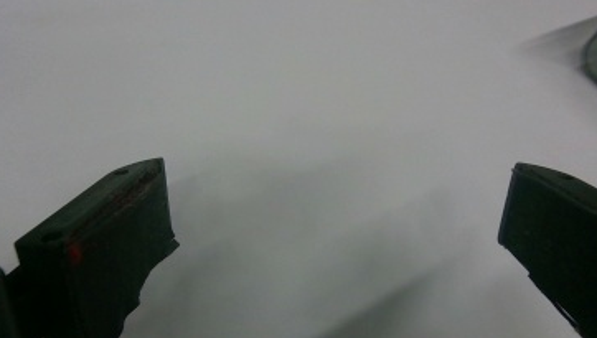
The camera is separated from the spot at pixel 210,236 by 0.116m.
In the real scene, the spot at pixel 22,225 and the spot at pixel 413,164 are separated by 0.136m, point to point.
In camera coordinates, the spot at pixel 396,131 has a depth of 0.152m.
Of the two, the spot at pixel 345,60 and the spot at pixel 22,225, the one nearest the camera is the spot at pixel 22,225.
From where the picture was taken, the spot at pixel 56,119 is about 0.132m away.
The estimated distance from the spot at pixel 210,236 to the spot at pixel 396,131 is 0.087m.
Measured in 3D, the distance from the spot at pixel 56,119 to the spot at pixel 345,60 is 0.124m.
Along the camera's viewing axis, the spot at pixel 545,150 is 0.157m out.
